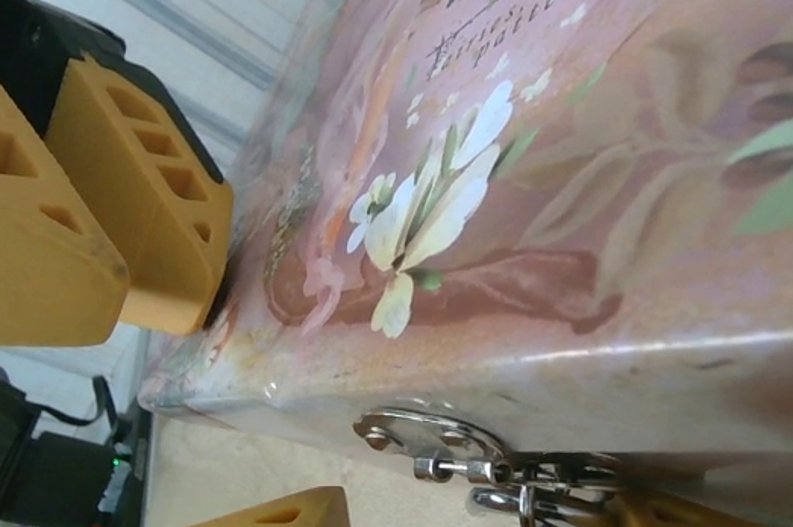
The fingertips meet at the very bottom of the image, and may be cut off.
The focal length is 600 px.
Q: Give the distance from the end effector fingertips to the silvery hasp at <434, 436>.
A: Looks like 1.2 in.
